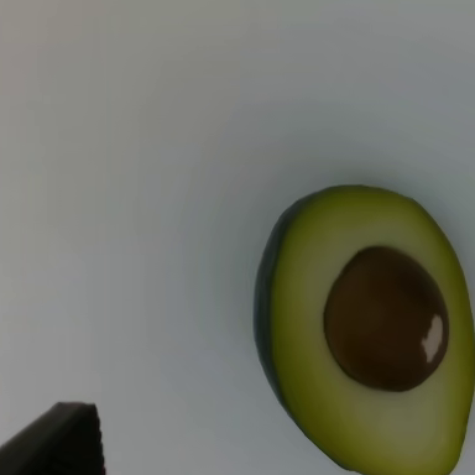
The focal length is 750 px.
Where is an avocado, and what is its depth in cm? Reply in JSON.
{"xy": [369, 333], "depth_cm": 19.6}
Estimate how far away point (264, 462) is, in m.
0.240
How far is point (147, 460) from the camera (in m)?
0.235
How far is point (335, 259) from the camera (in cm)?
19.7
